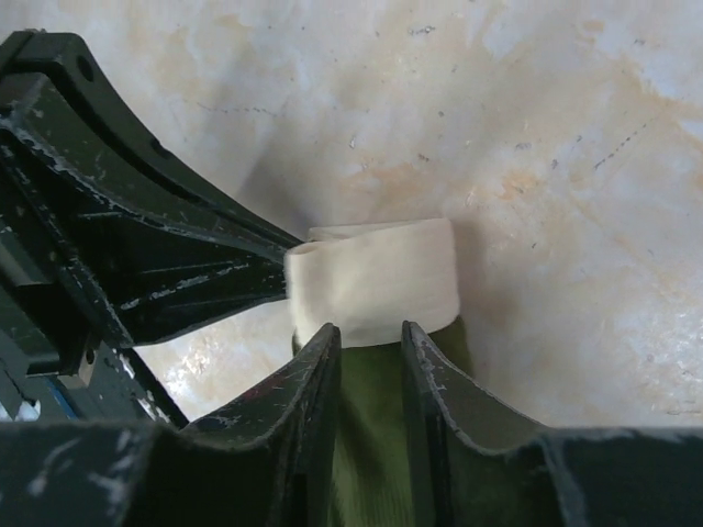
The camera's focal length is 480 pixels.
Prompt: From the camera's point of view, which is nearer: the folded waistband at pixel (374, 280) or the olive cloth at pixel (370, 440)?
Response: the folded waistband

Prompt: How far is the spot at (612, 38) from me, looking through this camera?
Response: 15.6 cm

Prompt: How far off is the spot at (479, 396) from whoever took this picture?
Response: 8.8 cm

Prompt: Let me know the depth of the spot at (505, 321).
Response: 18.2 cm

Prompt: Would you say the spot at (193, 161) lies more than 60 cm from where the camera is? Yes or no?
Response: no

